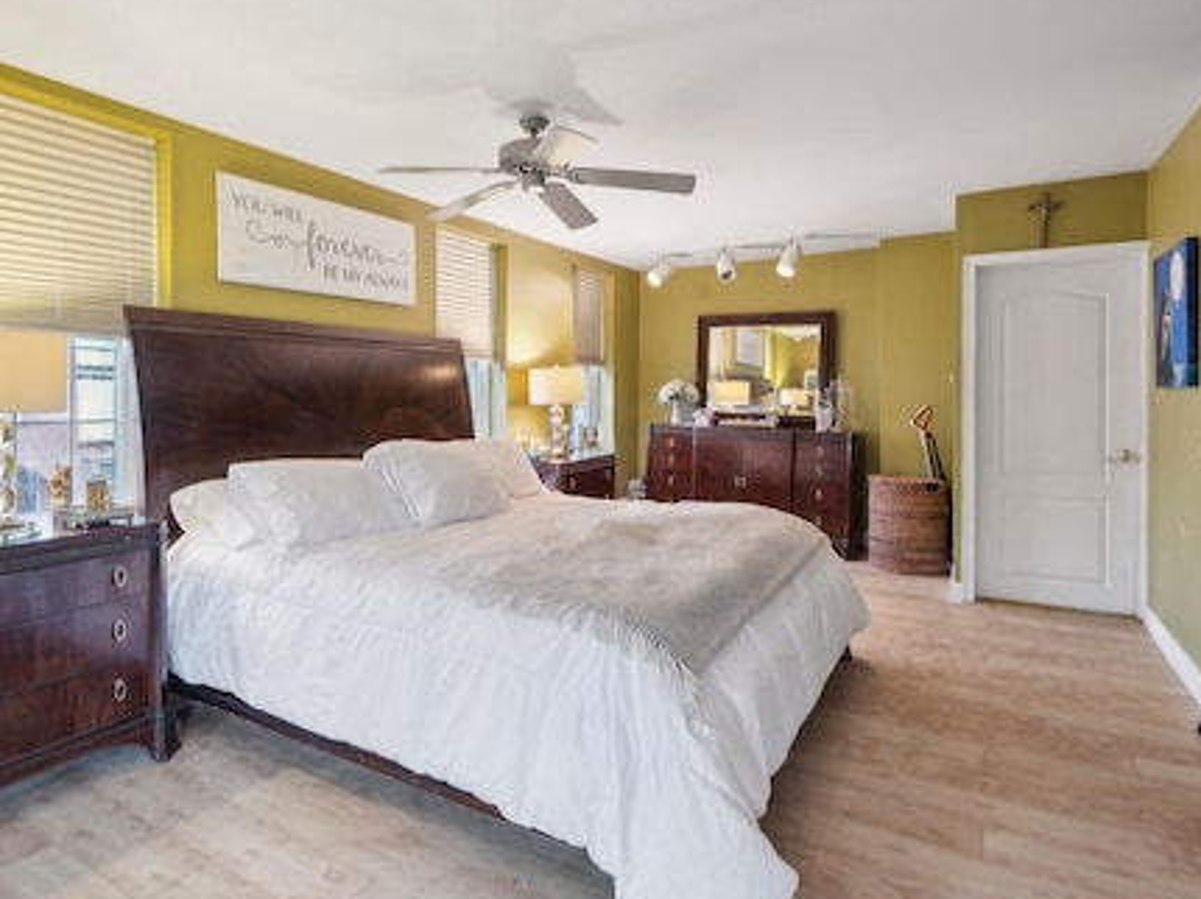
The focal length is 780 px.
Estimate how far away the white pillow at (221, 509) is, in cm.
315.2
